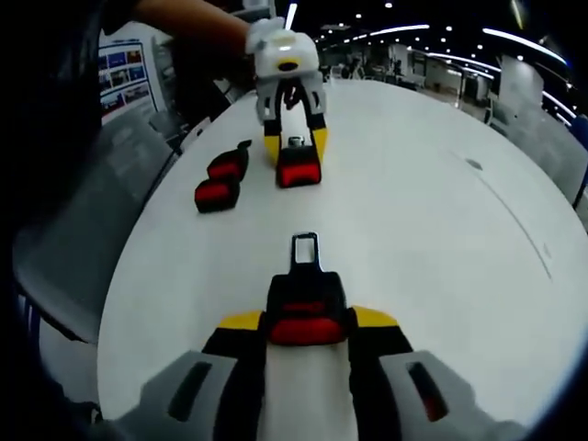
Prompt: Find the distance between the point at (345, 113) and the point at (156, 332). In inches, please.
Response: 22.3 in.

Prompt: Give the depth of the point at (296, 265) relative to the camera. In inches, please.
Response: 5.5 in.

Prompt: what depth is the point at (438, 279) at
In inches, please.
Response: 5.0 in.

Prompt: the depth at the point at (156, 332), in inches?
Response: 4.6 in.

